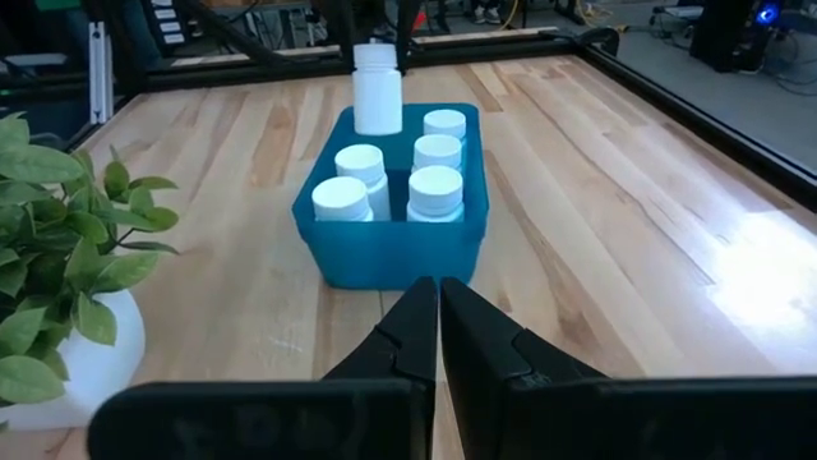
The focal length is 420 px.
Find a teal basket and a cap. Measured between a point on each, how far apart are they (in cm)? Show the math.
Teal basket: at (373, 254), depth: about 26.8 cm
Cap: at (338, 193), depth: about 27.2 cm
Difference in the image plane: about 4.6 cm
Depth difference = 27.2 - 26.8 = 0.4 cm
Straight-line distance = sqrt(difference in the image plane^2 + depth difference^2) = sqrt(4.6^2 + 0.4^2) = 4.6 cm
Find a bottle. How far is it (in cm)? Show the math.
Position in the image: (435, 183)
Edge pixels: (409, 193), (462, 193)
Span in the image = 462 - 409 = 53 px
Actual span: about 3.5 cm
Distance = focal length * actual span / span in the image = 420 * 3.5 / 53 = 27.7 cm
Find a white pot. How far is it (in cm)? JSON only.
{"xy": [100, 364], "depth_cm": 21.7}
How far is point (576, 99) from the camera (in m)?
0.553
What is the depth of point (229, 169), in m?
0.453
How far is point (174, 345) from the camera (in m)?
0.270
